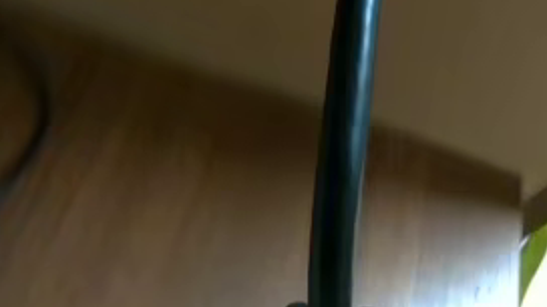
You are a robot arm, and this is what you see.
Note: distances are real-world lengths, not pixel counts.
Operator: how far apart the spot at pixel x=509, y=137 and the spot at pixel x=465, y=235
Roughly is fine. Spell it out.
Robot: Nine centimetres
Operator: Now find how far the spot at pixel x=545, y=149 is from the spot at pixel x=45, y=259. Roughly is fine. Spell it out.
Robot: Forty centimetres
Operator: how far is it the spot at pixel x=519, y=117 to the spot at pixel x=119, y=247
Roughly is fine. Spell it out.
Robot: Thirty-three centimetres
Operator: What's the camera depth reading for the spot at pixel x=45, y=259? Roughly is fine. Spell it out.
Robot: Forty-eight centimetres
